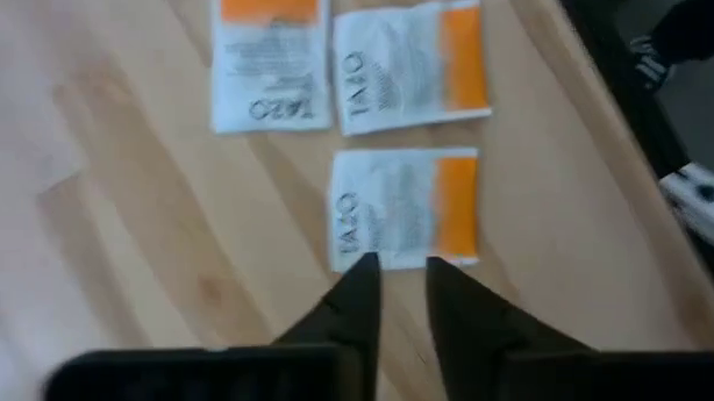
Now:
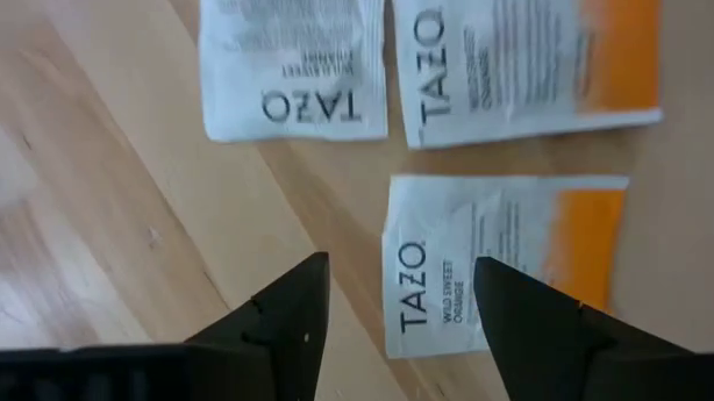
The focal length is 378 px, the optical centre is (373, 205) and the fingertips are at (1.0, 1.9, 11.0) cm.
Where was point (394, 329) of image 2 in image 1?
[336, 256]
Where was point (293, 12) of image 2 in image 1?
[272, 52]
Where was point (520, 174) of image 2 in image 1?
[412, 148]
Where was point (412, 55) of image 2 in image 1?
[344, 78]
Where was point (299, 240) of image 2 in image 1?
[271, 196]
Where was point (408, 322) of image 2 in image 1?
[346, 250]
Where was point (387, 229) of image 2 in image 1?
[332, 187]
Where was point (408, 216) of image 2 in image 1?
[345, 177]
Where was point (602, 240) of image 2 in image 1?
[467, 188]
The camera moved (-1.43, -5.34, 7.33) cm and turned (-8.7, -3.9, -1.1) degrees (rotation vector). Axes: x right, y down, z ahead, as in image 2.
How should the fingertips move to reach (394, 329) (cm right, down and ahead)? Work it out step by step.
Same point in image 1: (336, 256)
Lens distortion: small
Without the rotation = (336, 256) rotated by (8.7, 3.9, 1.1) degrees = (362, 198)
Parallax in y = 198 - 329 = -131 px
Pixels from centre = 198 - 205 = -7 px
Depth = (focal length · move down - pixels from centre · move ahead) / parallax = (378 · (-5.34) - (-7) · 7.33) / (-131) = (-2018.52 - (-51.31)) / (-131) = -1967.21 / (-131) = 15.0 cm
Right of the camera = (x - centre x) · depth / focal length = (394 - 373) · 15.0 / 378 = 0.8 cm
Down from the camera = (y - centre y) · depth / focal length = (329 - 205) · 15.0 / 378 = 4.9 cm
From the fingertips = (right, down, depth) - fingertips = (0.8, 4.9, 15.0) - (1.0, 1.9, 11.0) = (-0.2, 3.0, 4.0) cm
Between the fingers? no
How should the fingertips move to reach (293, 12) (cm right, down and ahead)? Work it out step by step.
Same point in image 1: (272, 52)
Lens distortion: small
Without the rotation = (272, 52) rotated by (8.7, 3.9, 1.1) degrees = (296, -18)
Parallax in y = -18 - 12 = -30 px
Pixels from centre = -18 - 205 = -223 px
Depth = (focal length · move down - pixels from centre · move ahead) / parallax = (378 · (-5.34) - (-223) · 7.33) / (-30) = (-2018.52 - (-1634.59)) / (-30) = -383.93 / (-30) = 12.8 cm
Right of the camera = (x - centre x) · depth / focal length = (293 - 373) · 12.8 / 378 = -2.7 cm
Down from the camera = (y - centre y) · depth / focal length = (12 - 205) · 12.8 / 378 = -6.5 cm
From the fingertips = (right, down, depth) - fingertips = (-2.7, -6.5, 12.8) - (1.0, 1.9, 11.0) = (-3.7, -8.4, 1.8) cm
Between the fingers? no
